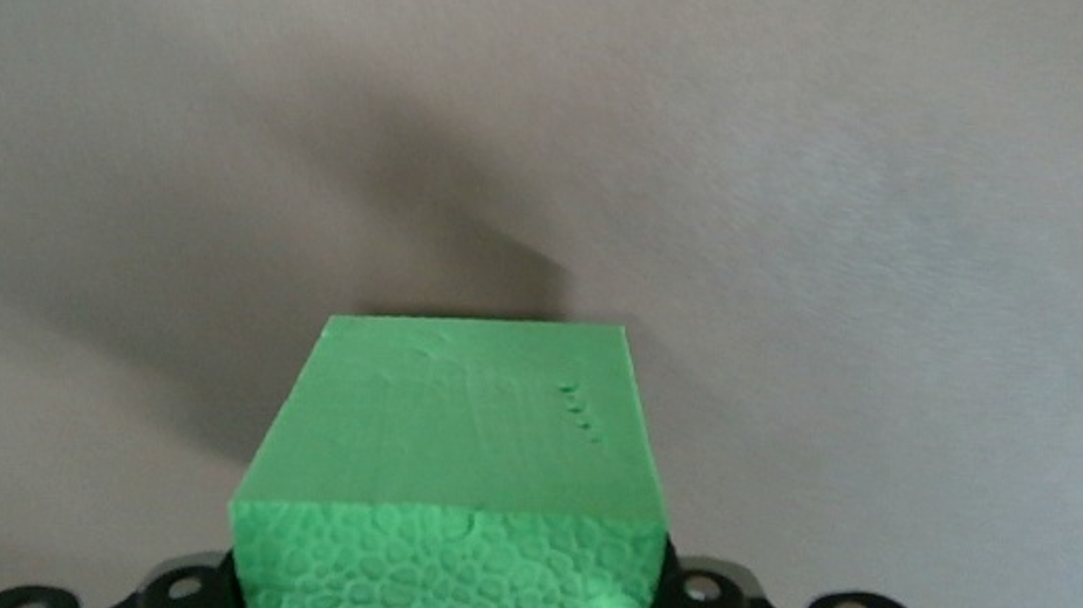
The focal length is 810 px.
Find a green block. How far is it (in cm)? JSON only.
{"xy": [450, 517], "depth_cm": 10.8}
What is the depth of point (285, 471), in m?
0.11
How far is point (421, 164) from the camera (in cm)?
17.2
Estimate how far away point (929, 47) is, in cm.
16.9
